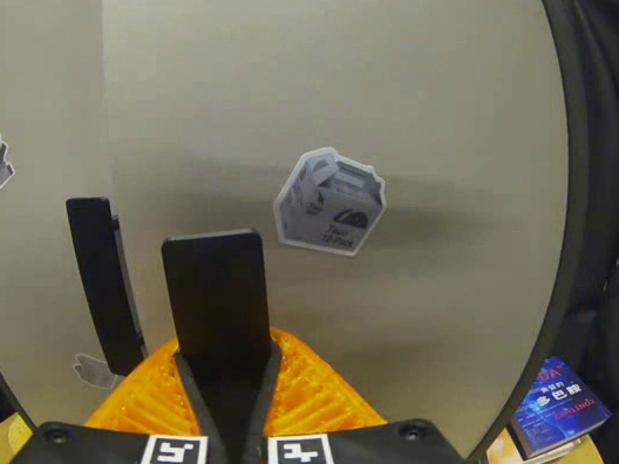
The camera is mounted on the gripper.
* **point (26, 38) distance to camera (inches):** 7
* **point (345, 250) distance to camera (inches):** 7
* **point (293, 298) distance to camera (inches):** 8
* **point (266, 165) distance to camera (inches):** 7
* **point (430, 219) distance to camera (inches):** 7
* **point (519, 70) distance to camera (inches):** 6
